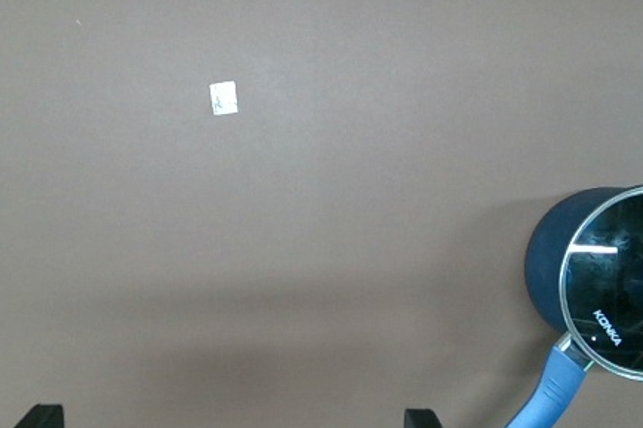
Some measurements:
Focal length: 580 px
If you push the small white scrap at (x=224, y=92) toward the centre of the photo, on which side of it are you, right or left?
Left

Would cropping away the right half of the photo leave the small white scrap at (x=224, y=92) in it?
Yes

